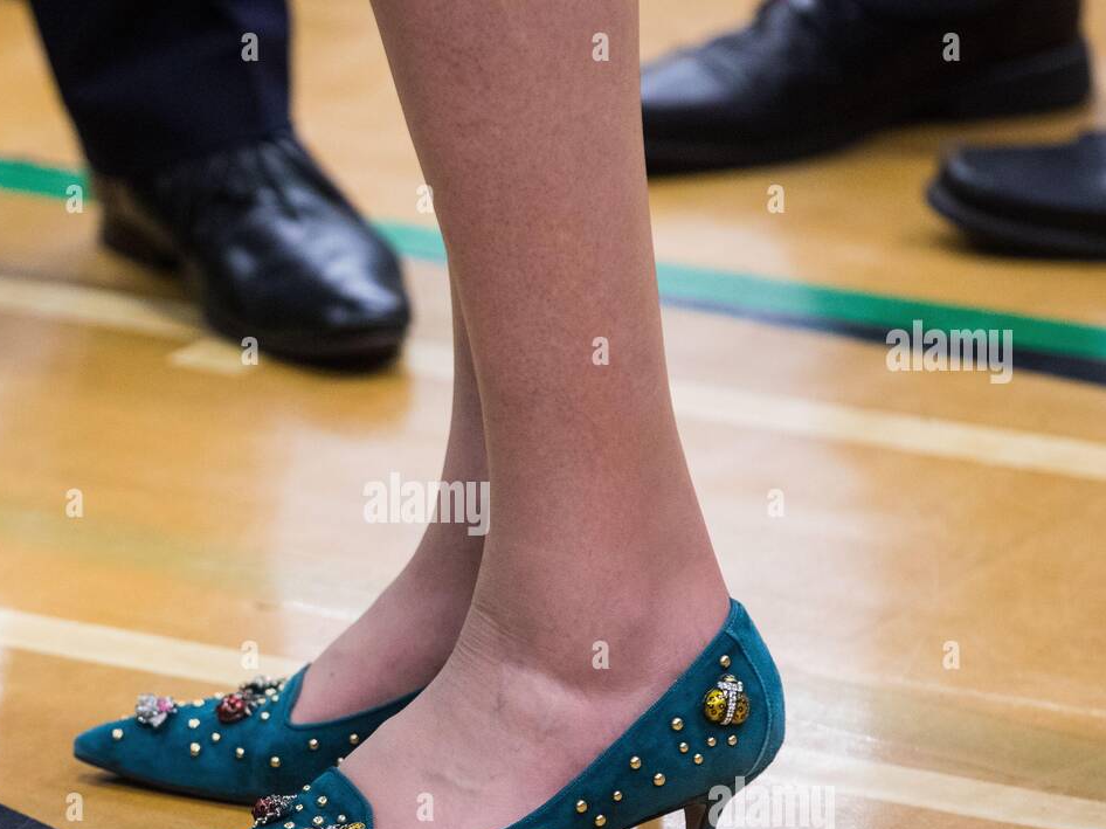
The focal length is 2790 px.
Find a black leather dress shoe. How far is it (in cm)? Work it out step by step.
Pixel: (265, 251)
Opposite edges: (98, 175), (406, 324)
Apparent size = sqrt((406 - 98)**2 + (324 - 175)**2) = 342 px
Real size ~ 18.0 cm
Depth = focal length * real size / apparent size = 2790 * 18.0 / 342 = 146.8 cm
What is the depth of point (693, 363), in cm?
142.9
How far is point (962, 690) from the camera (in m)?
1.119
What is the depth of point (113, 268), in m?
1.602
